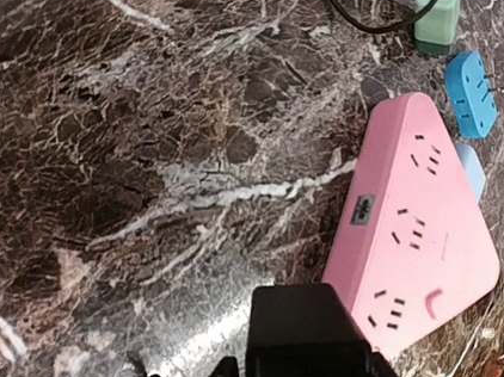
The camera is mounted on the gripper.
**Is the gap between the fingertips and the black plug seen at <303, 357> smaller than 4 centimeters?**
yes

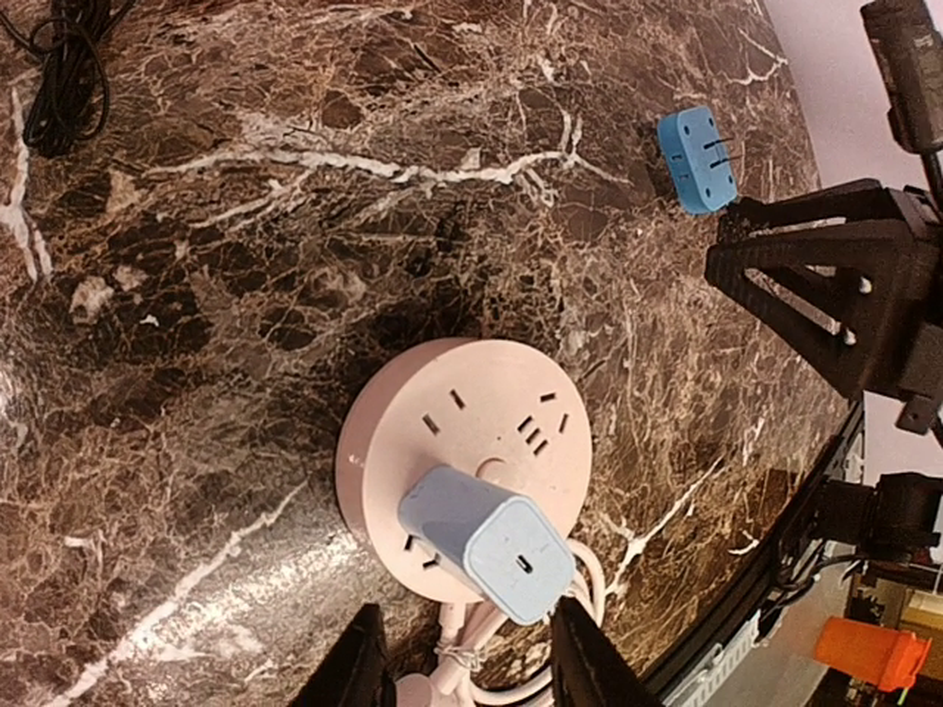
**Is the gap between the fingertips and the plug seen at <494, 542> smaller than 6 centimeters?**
yes

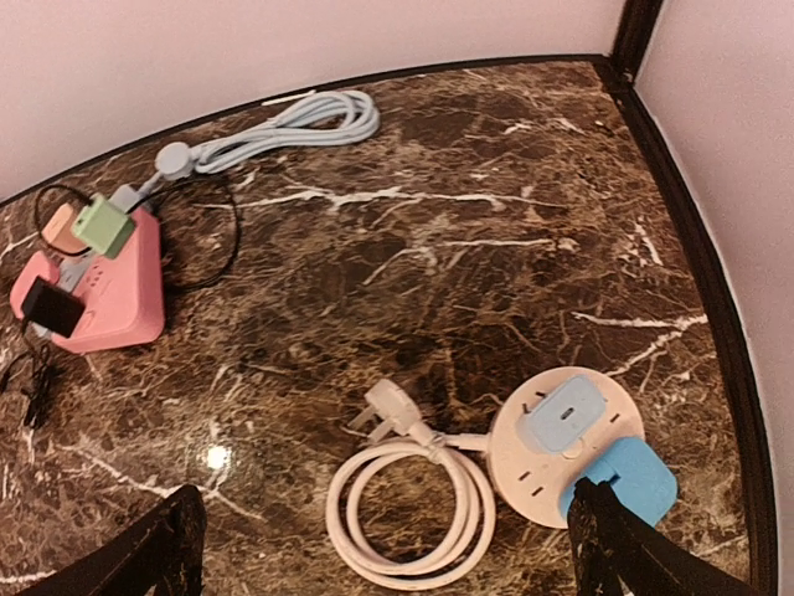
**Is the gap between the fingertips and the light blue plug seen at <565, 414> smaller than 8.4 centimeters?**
no

